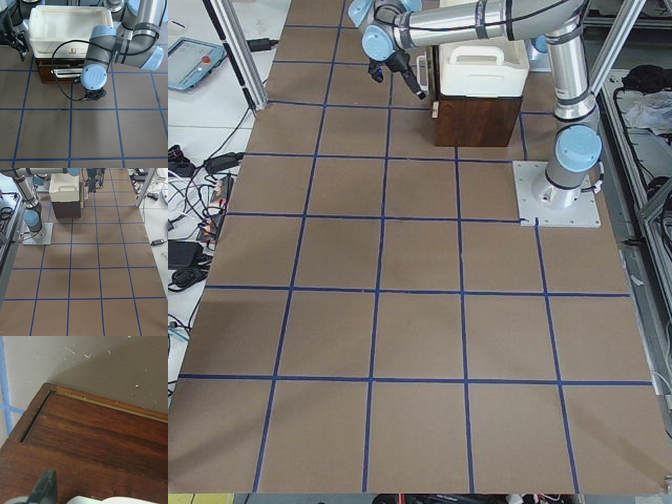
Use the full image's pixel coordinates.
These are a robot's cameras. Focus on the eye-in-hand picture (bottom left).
depth from camera for point column 101, row 456
I need it in centimeters.
22.3 cm
depth from camera for point column 141, row 487
I need it in centimeters.
20.4 cm
depth from camera for point column 138, row 342
I need it in centimeters.
22.1 cm
depth from camera for point column 77, row 442
I need it in centimeters.
23.2 cm
depth from camera for point column 54, row 418
I need it in centimeters.
25.0 cm
depth from camera for point column 105, row 352
I need it in centimeters.
23.9 cm
